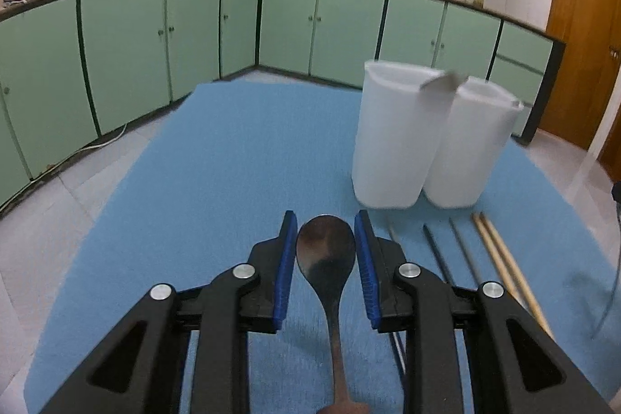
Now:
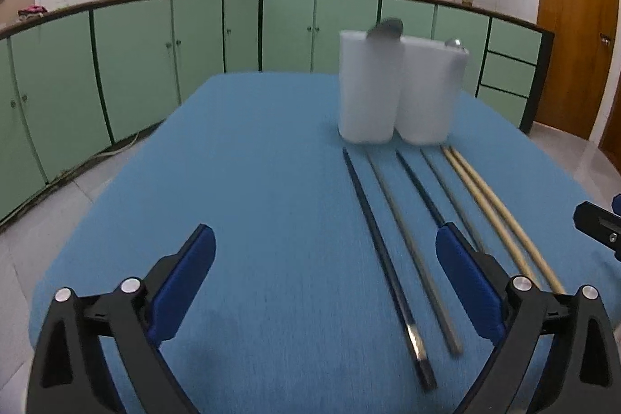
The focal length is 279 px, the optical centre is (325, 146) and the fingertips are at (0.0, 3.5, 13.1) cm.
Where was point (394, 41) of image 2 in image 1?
[446, 95]
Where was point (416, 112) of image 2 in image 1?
[449, 172]
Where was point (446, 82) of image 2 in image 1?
[491, 140]
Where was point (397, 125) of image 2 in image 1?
[426, 185]
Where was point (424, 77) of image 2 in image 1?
[466, 134]
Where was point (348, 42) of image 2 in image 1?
[383, 89]
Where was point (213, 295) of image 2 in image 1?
out of view
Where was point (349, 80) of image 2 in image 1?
[379, 136]
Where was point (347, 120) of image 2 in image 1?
[369, 181]
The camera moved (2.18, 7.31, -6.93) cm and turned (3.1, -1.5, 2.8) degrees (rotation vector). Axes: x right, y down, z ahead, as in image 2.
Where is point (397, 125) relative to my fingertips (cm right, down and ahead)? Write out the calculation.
Match in image 1: (426, 185)
Lens distortion: small
With the camera's turn undone = (426, 185) rotated by (-3.1, 1.5, -2.8) degrees = (437, 196)
Parallax in y = 196 − 125 = 71 px
Pixels from centre = 196 − 146 = 50 px
Depth = (focal length × move down − pixels from centre × move ahead) ÷ parallax = (279 × 7.31 − 50 × (-6.93)) ÷ 71 = (2039.49 − (-346.5)) ÷ 71 = 2385.99 ÷ 71 = 33.6 cm
Right of the camera ≈ 8.9 cm
Down from the camera ≈ -2.6 cm
From the fingertips = (right, down, depth) − fingertips = (8.9, -2.6, 33.6) − (0.0, 3.5, 13.1) = (8.9, -6.1, 20.5) cm
Between the fingers? no
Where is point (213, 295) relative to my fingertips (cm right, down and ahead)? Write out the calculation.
Match in image 1: out of view, so can't triangulate
Estimated depth ≈ 14.0 cm
Right of the camera ≈ -6.7 cm
Down from the camera ≈ 8.9 cm
From the fingertips = (right, down, depth) − fingertips = (-6.7, 8.9, 14.0) − (0.0, 3.5, 13.1) = (-6.7, 5.4, 0.9) cm
Between the fingers? no
